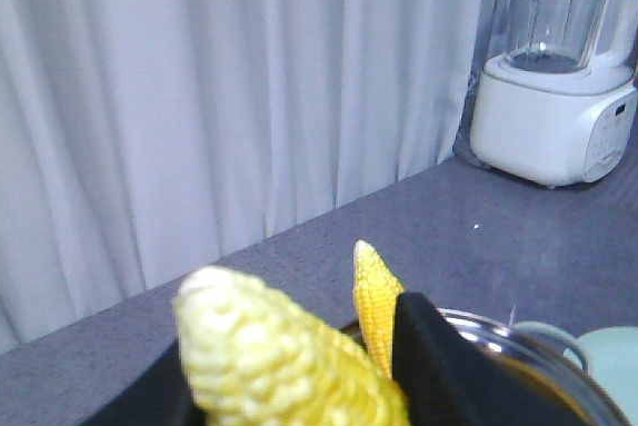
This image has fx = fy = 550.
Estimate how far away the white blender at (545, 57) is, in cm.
82.1
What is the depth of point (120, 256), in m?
0.665
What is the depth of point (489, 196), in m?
0.889
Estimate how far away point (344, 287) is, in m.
0.702
